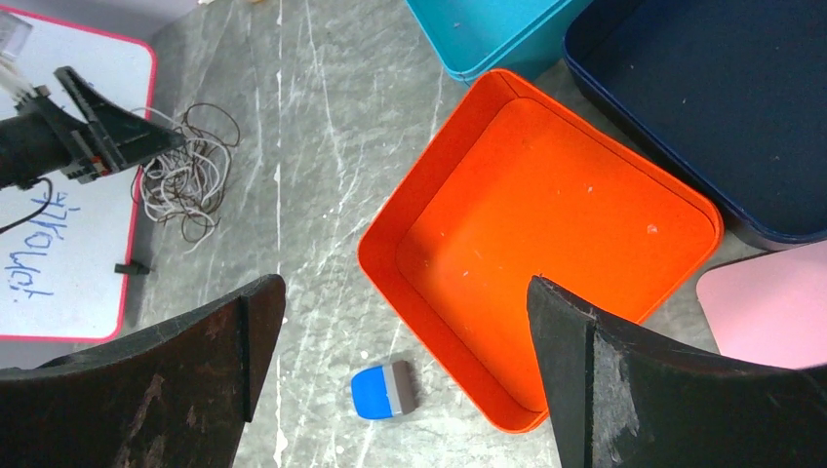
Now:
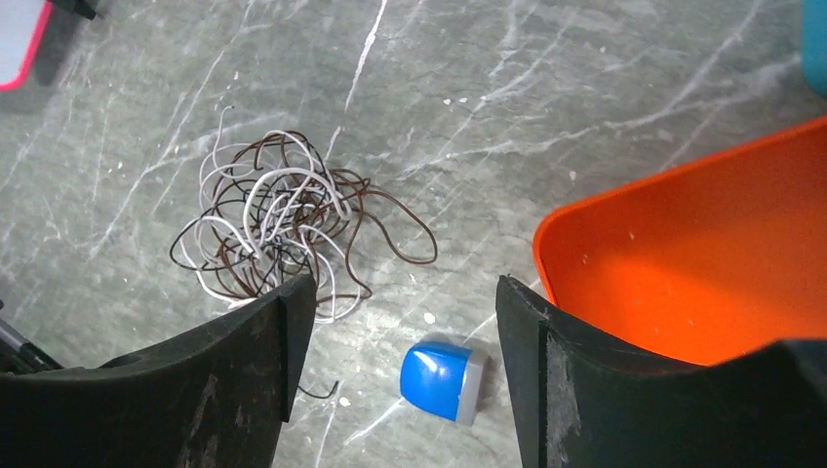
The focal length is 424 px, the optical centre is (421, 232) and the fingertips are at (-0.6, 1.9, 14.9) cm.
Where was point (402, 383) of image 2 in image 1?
[353, 405]
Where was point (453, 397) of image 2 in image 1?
[384, 397]
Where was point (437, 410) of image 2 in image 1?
[381, 415]
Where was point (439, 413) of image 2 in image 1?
[382, 417]
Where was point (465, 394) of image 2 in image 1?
[390, 391]
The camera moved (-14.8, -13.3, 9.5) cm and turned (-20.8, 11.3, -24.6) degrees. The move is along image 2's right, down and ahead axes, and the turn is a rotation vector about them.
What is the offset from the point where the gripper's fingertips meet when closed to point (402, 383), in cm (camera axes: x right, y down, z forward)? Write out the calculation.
In image 1: (353, 405)
Lens distortion: small
With the camera's turn undone = (353, 405) rotated by (20.8, -11.3, 24.6) degrees = (237, 191)
Shift in y = 191 - 383 = -192 px
Pixels from centre = 191 - 232 = -41 px
Depth = (focal length · move down - pixels from centre · move ahead) / shift = (424 · (-13.3) - (-41) · 9.5) / (-192) = (-5639.2 - (-389.5)) / (-192) = -5249.7 / (-192) = 27.3 cm
Right of the camera = (x - centre x) · depth / focal length = (402 - 421) · 27.3 / 424 = -1.2 cm
Down from the camera = (y - centre y) · depth / focal length = (383 - 232) · 27.3 / 424 = 9.7 cm
From the fingertips = (right, down, depth) - fingertips = (-1.2, 9.7, 27.3) - (-0.6, 1.9, 14.9) = (-0.6, 7.8, 12.4) cm
Between the fingers? no
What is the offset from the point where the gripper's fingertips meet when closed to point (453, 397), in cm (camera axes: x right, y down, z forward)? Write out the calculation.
In image 1: (384, 397)
Lens distortion: small
With the camera's turn undone = (384, 397) rotated by (20.8, -11.3, 24.6) degrees = (271, 196)
Shift in y = 196 - 397 = -201 px
Pixels from centre = 196 - 232 = -36 px
Depth = (focal length · move down - pixels from centre · move ahead) / shift = (424 · (-13.3) - (-36) · 9.5) / (-201) = (-5639.2 - (-342)) / (-201) = -5297.2 / (-201) = 26.4 cm
Right of the camera = (x - centre x) · depth / focal length = (453 - 421) · 26.4 / 424 = 2.0 cm
Down from the camera = (y - centre y) · depth / focal length = (397 - 232) · 26.4 / 424 = 10.3 cm
From the fingertips = (right, down, depth) - fingertips = (2.0, 10.3, 26.4) - (-0.6, 1.9, 14.9) = (2.6, 8.4, 11.5) cm
Between the fingers? no
